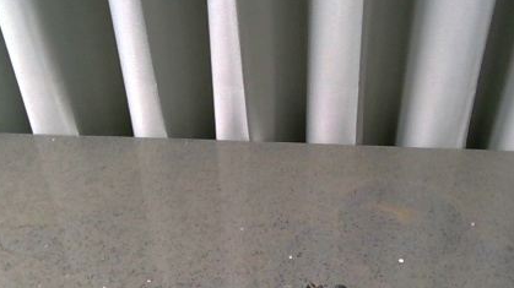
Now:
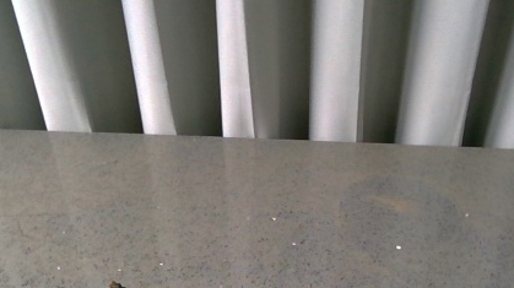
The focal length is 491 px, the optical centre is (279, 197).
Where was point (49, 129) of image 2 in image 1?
[35, 132]
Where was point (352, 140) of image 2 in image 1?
[351, 142]
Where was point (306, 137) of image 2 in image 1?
[303, 140]
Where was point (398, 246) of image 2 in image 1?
[400, 260]
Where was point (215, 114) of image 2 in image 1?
[208, 115]
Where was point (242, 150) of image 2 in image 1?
[236, 154]
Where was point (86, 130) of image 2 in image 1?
[73, 133]
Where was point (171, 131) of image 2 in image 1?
[161, 134]
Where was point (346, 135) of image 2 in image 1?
[345, 137]
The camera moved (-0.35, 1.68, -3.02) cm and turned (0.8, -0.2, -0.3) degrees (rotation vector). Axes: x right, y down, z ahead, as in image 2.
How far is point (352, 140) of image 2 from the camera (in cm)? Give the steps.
In image 1: (351, 142)
Lens distortion: small
Corrected for the turn = (351, 142) rotated by (-0.8, 0.2, 0.3) degrees = (353, 149)
Parallax in y = 149 - 140 = 9 px, too small to triangulate
Estimated depth: about 72.6 cm
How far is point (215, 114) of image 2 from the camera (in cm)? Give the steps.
In image 1: (208, 115)
Lens distortion: small
Corrected for the turn = (208, 115) rotated by (-0.8, 0.2, 0.3) degrees = (210, 122)
Parallax in y = 122 - 114 = 8 px, too small to triangulate
Estimated depth: about 74.3 cm
